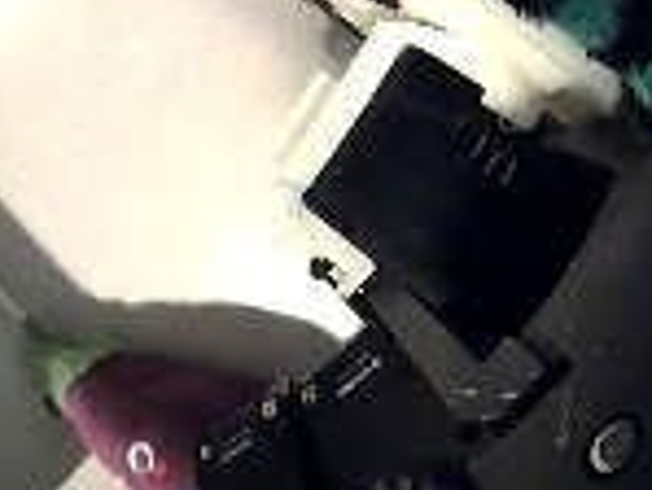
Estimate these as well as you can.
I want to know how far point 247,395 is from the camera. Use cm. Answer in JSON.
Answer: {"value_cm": 16.6}
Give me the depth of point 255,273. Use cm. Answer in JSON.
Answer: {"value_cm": 15.3}
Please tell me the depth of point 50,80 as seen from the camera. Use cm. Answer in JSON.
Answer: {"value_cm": 11.8}
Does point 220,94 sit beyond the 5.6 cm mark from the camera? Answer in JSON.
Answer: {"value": true}
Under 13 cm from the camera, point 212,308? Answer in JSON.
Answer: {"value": false}
